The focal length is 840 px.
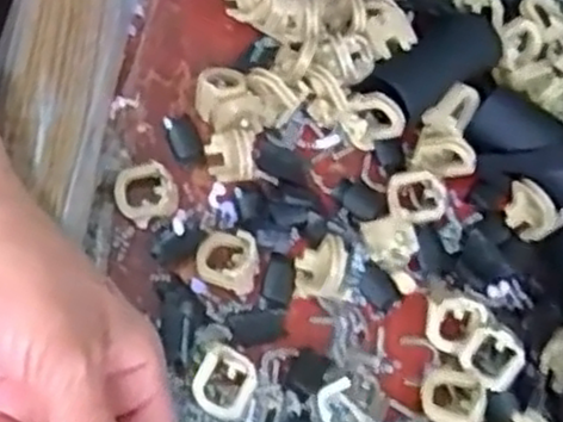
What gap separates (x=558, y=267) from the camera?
384mm

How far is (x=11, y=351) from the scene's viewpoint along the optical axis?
0.818 ft

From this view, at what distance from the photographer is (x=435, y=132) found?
1.235 feet

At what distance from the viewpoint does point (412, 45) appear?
1.236ft

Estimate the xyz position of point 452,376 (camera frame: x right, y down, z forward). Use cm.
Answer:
(6.9, 6.6, 36.4)

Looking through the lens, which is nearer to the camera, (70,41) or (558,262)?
(70,41)

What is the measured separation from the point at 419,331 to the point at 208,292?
0.093 metres

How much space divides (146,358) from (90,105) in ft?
0.389

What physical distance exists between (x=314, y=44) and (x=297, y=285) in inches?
4.23

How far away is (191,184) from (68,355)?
12.7cm

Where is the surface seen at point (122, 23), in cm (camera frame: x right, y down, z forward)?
(-7.1, -8.4, 36.5)

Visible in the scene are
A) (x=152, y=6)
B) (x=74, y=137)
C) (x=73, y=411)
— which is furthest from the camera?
(x=152, y=6)

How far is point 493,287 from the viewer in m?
0.383

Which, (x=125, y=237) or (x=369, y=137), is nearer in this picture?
(x=125, y=237)

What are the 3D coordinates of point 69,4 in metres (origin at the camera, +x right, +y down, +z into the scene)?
(-0.092, -0.089, 0.350)

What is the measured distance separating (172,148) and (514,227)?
0.159 meters

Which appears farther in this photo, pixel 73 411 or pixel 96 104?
pixel 96 104

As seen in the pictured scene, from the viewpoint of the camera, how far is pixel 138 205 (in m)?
0.349

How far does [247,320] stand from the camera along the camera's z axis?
0.351 meters

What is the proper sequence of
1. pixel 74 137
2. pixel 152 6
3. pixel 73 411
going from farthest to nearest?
pixel 152 6 > pixel 74 137 > pixel 73 411

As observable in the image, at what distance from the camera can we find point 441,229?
384 millimetres

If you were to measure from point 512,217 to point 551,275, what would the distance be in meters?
0.030

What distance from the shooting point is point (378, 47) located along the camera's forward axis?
0.380 metres
